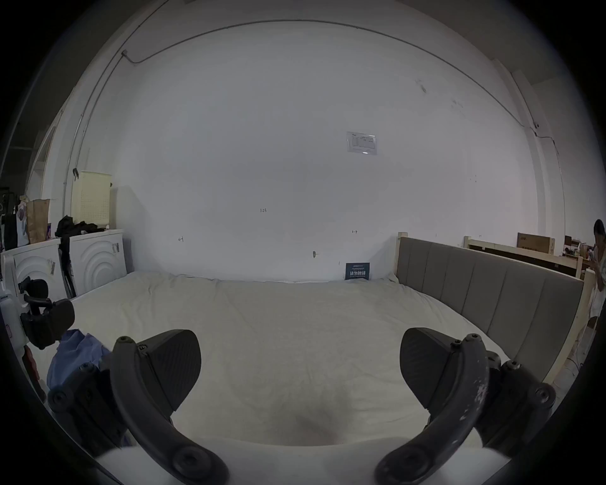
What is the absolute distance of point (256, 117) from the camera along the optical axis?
104.7cm

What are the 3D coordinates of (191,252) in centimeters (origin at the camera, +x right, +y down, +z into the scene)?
(-81.1, 6.5, 113.9)

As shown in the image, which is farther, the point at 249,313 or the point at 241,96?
the point at 241,96

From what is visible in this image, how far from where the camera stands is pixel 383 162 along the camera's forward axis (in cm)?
113.1

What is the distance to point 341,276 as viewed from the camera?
1211 millimetres

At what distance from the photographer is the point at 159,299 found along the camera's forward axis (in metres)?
0.682

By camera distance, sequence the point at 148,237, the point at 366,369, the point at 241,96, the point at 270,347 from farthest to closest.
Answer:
the point at 148,237 > the point at 241,96 > the point at 270,347 > the point at 366,369

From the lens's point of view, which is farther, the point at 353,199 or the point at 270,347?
the point at 353,199

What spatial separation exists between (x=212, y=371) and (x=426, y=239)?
5.064ft

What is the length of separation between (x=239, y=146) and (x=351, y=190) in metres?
0.825

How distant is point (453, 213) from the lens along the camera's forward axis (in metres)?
1.202

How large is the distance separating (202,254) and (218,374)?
970 millimetres

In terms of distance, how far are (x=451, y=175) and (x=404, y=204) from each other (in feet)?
2.134

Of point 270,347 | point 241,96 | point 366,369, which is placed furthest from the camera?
point 241,96

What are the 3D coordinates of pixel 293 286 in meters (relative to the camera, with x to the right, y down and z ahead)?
(-0.060, 0.258, 1.036)

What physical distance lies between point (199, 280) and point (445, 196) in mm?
1990

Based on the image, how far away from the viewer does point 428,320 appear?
563 mm

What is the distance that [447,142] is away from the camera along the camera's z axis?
44.04 inches

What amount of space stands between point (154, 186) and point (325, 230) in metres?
1.393

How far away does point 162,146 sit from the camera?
1.021 metres

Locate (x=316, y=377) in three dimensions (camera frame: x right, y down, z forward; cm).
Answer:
(3.3, 34.7, 37.8)

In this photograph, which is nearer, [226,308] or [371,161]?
[226,308]

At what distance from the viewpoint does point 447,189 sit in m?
1.175
